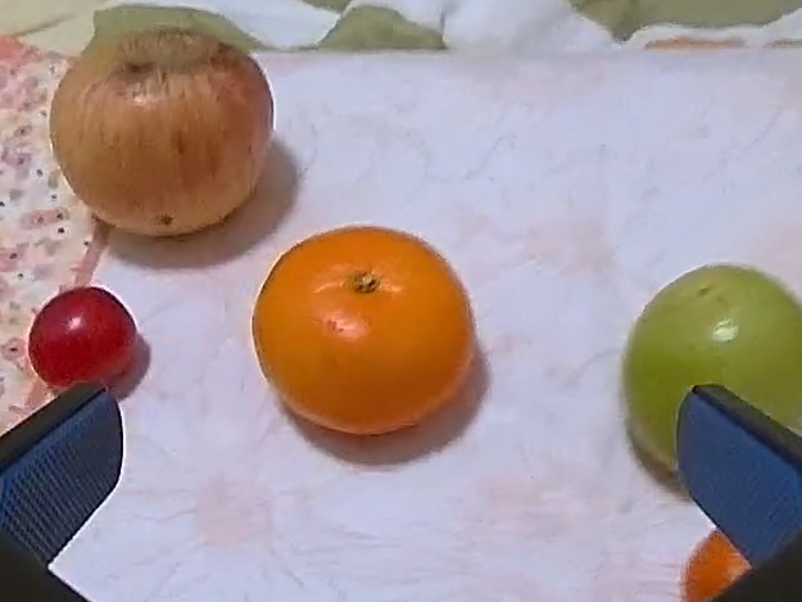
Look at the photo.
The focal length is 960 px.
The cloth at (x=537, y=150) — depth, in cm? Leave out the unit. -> 32.9
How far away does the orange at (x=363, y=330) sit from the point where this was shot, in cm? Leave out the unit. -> 23.5
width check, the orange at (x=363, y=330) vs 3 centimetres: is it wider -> yes
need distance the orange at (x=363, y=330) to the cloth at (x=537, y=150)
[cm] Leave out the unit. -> 11.9
